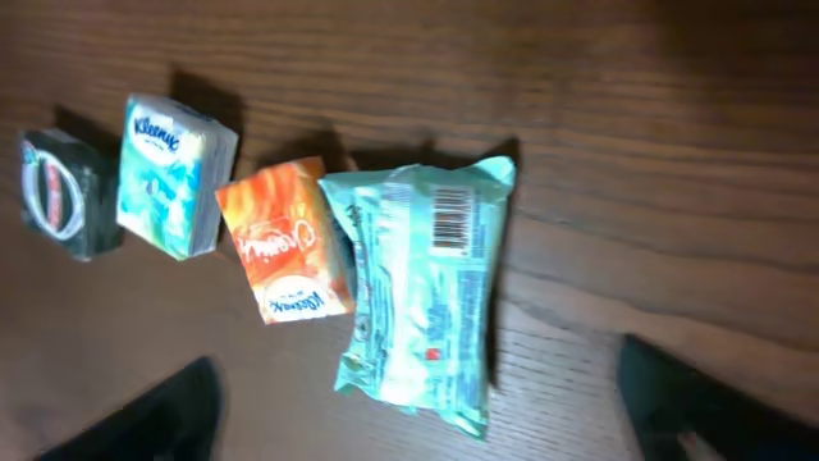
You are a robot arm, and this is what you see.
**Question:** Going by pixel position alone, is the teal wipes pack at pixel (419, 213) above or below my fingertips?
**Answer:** The teal wipes pack at pixel (419, 213) appears above the fingertips in the photo.

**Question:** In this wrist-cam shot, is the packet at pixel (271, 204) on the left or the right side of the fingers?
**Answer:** For the packet at pixel (271, 204), it's left.

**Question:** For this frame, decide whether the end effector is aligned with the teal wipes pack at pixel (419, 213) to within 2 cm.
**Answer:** Yes.

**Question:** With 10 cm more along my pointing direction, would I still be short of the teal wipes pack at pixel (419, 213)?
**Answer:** No.

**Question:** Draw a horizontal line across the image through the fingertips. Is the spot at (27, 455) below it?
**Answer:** Yes.

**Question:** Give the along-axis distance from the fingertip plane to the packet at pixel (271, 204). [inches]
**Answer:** 4.2 in along the approach axis.

